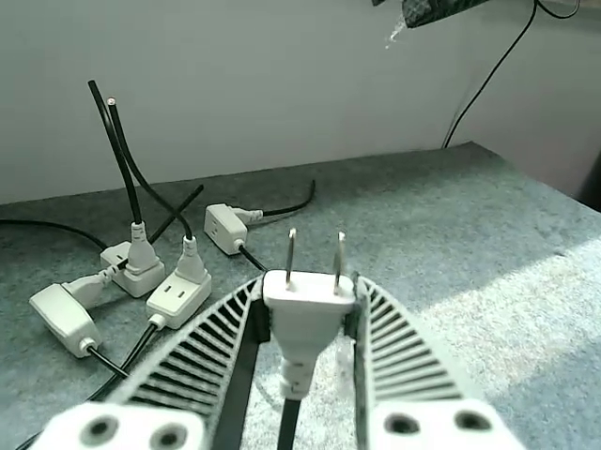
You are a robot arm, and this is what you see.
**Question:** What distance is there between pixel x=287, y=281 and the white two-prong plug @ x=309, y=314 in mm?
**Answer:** 11 mm

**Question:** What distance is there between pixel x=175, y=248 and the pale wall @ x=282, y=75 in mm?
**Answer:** 234 mm

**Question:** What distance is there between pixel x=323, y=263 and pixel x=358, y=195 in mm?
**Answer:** 150 mm

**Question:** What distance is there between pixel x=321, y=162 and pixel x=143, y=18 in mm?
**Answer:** 275 mm

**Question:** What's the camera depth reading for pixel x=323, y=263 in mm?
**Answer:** 388 mm

